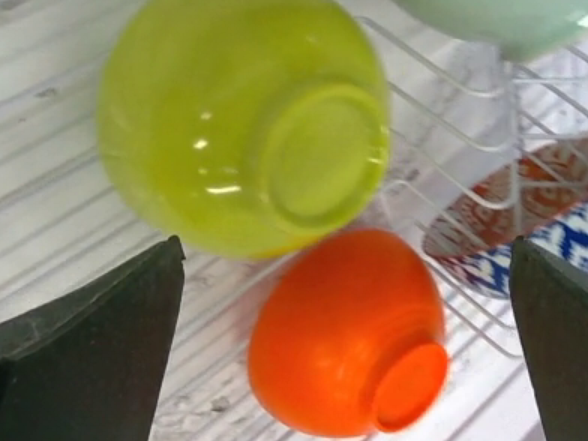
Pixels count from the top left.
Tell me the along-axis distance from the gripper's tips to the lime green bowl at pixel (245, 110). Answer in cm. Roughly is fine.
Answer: 5 cm
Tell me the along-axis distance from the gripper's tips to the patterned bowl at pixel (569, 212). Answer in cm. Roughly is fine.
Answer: 6 cm
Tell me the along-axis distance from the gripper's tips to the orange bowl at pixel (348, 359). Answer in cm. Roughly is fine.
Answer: 2 cm
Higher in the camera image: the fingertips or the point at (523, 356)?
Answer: the fingertips
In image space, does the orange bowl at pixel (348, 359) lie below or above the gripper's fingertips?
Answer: below
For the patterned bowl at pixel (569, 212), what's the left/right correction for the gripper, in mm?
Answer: right by 92 mm
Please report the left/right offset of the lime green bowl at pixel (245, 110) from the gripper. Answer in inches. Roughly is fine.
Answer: left by 1 in
